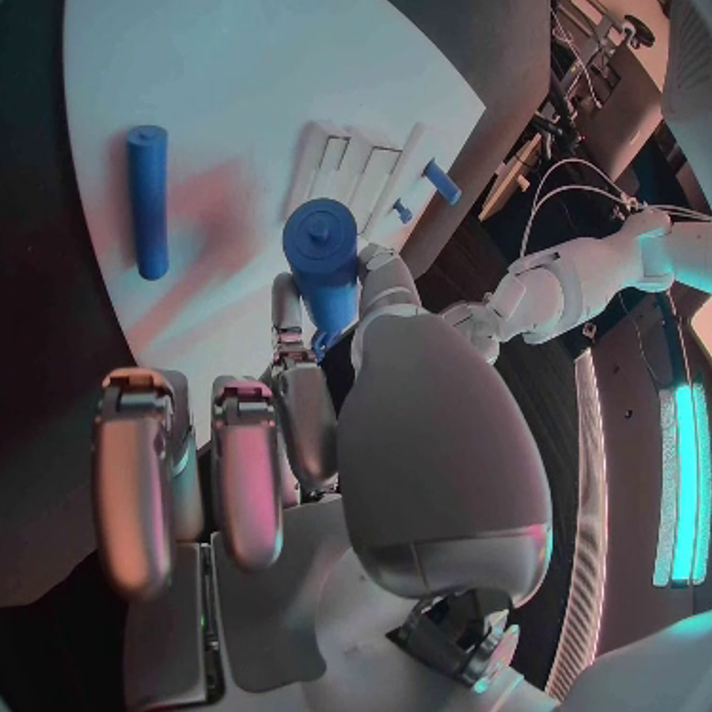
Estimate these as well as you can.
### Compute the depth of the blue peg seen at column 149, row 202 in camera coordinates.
6.2 cm.

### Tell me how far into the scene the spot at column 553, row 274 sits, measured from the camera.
30.7 cm.

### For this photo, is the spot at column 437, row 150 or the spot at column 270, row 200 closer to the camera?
The spot at column 270, row 200.

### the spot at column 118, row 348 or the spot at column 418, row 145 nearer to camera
The spot at column 118, row 348.

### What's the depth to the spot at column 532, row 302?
31.2 cm.

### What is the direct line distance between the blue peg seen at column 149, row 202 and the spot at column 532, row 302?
40.9 cm.

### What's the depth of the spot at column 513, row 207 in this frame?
186.9 cm.

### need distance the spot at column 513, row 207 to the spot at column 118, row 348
256.4 cm.

